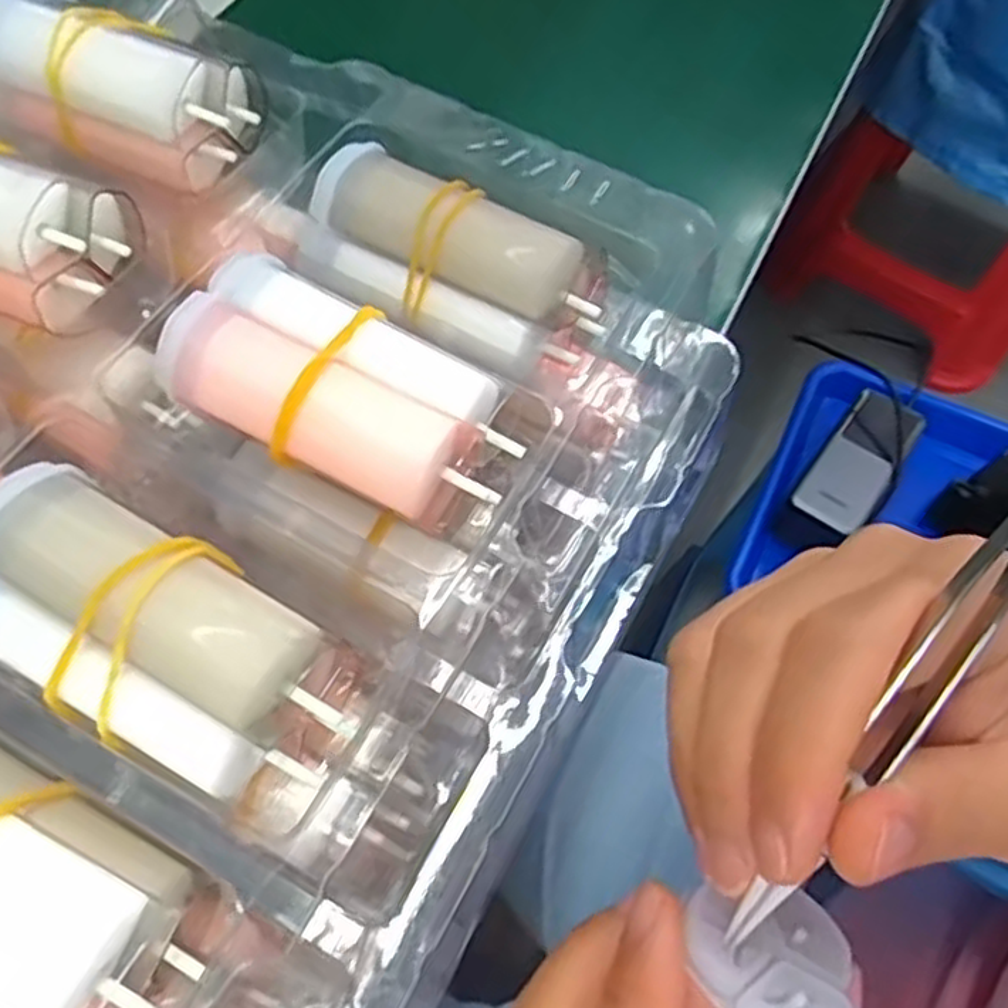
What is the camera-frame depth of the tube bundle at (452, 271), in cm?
20.0
